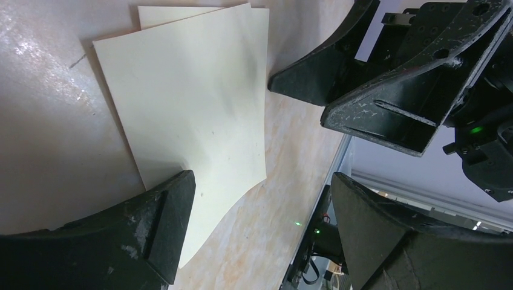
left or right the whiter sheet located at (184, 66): left
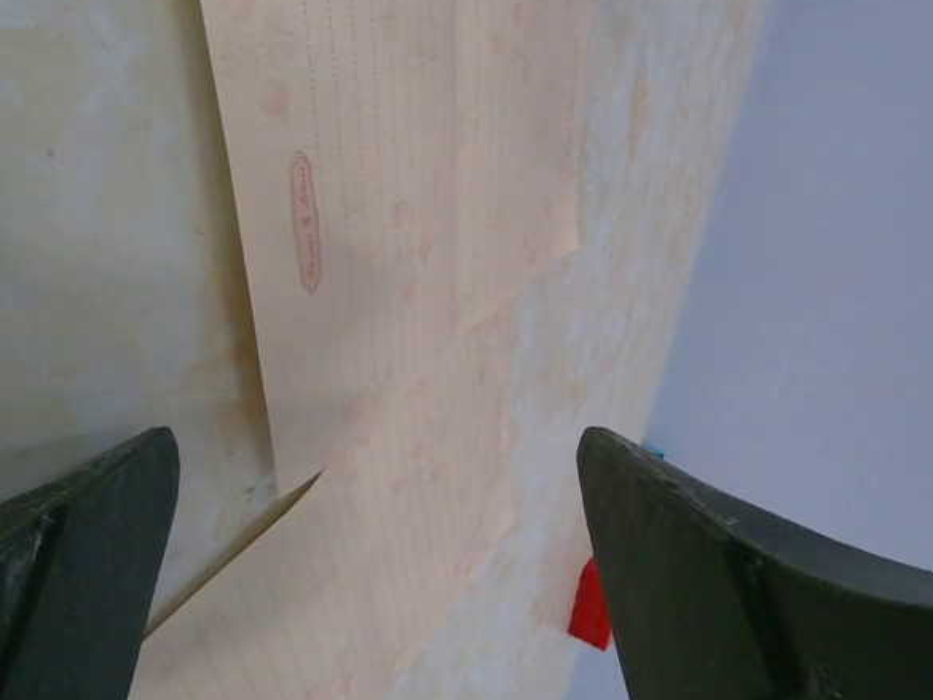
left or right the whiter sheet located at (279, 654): left
